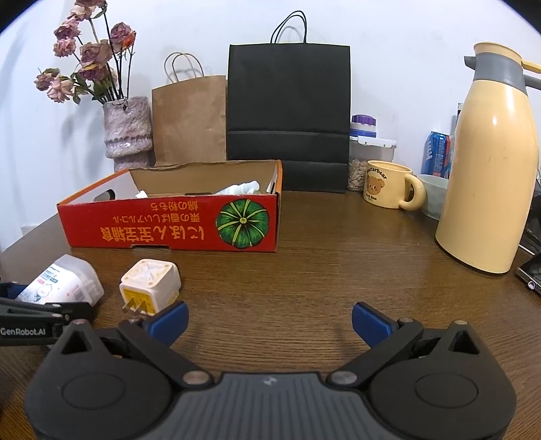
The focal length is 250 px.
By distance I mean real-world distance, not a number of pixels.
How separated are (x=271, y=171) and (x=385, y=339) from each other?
42.8 centimetres

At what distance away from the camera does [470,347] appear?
0.207 feet

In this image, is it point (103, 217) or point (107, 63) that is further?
point (107, 63)

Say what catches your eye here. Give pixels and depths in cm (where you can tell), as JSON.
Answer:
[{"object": "cotton bud box", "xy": [64, 284], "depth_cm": 15.7}, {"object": "black paper bag", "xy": [287, 118], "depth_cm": 46.1}, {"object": "cream thermos jug", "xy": [486, 176]}, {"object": "bear mug", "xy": [388, 189], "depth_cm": 42.4}, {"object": "phone", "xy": [530, 270]}, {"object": "brown paper bag", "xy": [189, 121], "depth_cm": 51.7}]

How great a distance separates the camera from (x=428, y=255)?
0.940ft

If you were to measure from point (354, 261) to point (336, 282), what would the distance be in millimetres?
49

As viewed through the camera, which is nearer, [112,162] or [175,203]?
[175,203]

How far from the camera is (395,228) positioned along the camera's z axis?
1.173 ft

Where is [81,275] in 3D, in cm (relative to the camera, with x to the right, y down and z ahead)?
(-17.1, 2.8, 17.7)

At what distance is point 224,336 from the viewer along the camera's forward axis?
18.2 cm

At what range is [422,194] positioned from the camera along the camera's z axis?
1.246 feet

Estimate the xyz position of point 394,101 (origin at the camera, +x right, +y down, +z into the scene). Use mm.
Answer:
(314, -363, 509)

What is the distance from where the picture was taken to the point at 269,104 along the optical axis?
0.45 m

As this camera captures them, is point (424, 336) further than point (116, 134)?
No

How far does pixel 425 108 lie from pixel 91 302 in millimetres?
775

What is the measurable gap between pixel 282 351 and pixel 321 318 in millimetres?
47

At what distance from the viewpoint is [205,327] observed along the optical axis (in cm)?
18.9

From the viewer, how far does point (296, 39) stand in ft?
1.50
